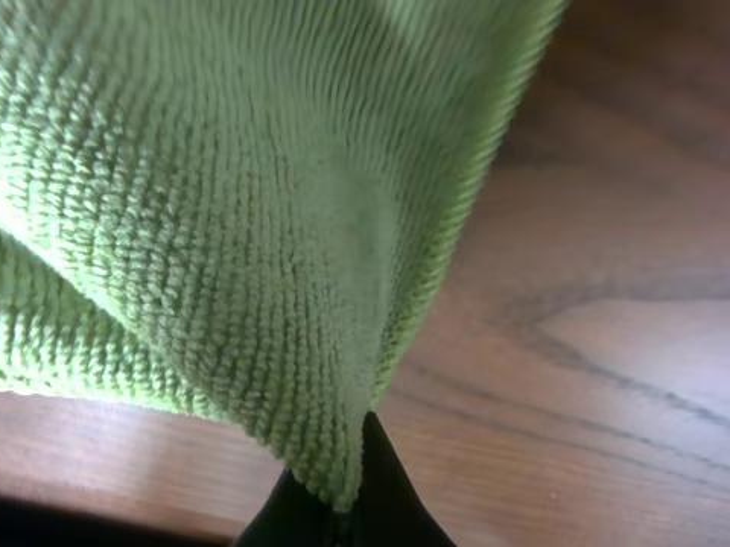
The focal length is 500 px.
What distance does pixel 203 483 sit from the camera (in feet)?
0.605

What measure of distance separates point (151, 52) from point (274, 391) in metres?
0.069

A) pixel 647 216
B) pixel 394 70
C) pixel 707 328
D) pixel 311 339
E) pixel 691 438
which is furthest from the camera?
pixel 691 438

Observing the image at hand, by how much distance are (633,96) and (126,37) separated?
0.347ft

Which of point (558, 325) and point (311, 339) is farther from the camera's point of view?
point (558, 325)

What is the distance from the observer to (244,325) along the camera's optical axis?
86mm

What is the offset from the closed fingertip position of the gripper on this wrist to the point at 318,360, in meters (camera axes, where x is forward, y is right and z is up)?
(-0.011, -0.002, 0.020)

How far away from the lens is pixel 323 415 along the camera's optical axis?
0.076 m

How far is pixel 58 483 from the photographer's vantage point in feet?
0.599

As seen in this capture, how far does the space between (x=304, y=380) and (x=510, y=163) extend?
0.235 feet

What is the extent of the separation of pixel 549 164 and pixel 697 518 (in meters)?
0.176

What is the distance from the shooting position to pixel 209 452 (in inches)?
6.85

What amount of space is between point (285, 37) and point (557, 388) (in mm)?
130

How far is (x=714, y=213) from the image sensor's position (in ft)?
0.417

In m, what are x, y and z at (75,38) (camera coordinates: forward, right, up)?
(0.087, -0.053, 0.043)

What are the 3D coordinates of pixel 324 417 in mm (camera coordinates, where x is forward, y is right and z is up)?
(76, -6, -22)

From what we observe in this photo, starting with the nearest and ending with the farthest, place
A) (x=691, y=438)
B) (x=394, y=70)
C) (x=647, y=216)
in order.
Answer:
1. (x=394, y=70)
2. (x=647, y=216)
3. (x=691, y=438)

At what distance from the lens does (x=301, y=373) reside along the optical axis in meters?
0.082

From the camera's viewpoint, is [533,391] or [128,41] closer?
[128,41]

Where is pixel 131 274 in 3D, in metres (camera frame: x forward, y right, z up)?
(0.087, -0.042, 0.000)

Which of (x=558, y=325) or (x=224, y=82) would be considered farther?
(x=558, y=325)

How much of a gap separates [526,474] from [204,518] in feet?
0.421

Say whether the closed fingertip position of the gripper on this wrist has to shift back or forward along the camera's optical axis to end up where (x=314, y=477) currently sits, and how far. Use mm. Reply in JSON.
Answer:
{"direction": "back", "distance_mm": 24}

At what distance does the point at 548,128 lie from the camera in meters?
0.113

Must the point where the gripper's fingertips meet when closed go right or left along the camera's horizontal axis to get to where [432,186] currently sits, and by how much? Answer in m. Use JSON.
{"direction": "right", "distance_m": 0.021}

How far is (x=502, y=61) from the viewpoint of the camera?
10.4cm

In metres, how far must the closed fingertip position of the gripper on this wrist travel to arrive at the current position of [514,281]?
0.070
